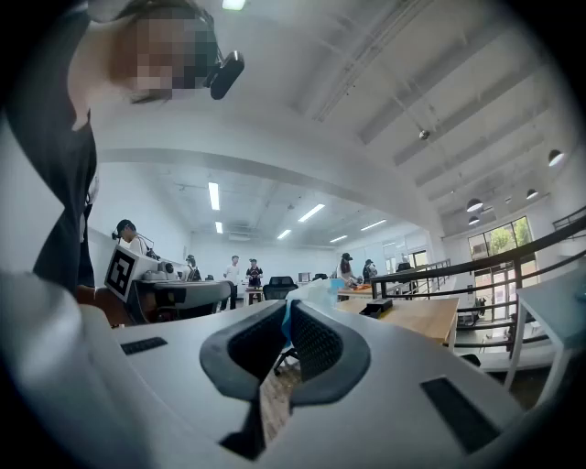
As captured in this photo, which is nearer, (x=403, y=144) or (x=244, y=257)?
(x=403, y=144)

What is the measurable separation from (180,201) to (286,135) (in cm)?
431.8

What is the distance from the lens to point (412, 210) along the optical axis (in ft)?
9.463

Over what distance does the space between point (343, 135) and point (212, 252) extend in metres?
6.832

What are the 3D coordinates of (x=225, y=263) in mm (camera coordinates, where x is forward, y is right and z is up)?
(6210, -3222, -1531)

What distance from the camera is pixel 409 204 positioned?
9.519 ft

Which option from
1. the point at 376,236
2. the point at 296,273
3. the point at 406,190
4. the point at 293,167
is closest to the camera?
the point at 293,167

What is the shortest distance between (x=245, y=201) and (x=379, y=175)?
391.7cm

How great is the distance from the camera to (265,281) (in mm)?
6647

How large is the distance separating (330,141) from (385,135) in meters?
1.575

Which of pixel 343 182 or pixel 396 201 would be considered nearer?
pixel 343 182

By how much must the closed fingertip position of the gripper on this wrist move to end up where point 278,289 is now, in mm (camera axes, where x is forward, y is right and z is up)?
(1822, -189, -803)

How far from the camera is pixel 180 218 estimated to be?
15.109ft

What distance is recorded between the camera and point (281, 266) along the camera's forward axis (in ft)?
23.441

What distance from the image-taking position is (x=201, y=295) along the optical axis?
14.6cm

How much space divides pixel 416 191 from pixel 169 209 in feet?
27.434

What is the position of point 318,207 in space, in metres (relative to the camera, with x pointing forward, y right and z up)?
(3.716, 0.718, 0.673)

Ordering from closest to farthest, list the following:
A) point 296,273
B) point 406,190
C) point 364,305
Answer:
point 364,305
point 406,190
point 296,273

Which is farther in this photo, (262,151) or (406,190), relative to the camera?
(406,190)

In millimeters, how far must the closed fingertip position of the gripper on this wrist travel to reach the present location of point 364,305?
1526

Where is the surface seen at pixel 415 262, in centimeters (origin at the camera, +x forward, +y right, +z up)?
(631.5, 714.3, -177.8)

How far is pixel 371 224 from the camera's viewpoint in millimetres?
5383

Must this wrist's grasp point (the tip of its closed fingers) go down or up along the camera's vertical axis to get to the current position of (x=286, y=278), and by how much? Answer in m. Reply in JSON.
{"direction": "down", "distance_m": 0.660}

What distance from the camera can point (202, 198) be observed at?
12.871 feet

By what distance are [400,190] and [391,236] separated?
11.823 ft

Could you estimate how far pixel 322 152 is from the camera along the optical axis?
1793 millimetres

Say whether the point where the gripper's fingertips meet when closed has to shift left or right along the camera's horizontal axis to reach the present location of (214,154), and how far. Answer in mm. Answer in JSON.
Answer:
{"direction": "left", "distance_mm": 752}
